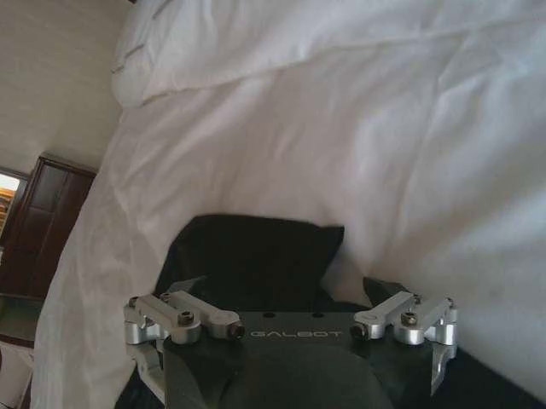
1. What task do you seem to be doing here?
Handling black cloth on a bed
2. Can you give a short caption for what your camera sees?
Robot gripper over black fabric on white bedding
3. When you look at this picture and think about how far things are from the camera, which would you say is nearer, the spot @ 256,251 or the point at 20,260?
The spot @ 256,251.
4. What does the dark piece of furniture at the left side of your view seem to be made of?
Dark brown wood
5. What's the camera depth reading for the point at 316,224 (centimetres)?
Approx. 24.8 cm.
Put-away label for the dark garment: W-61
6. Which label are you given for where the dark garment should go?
The dark garment should go to W-61.
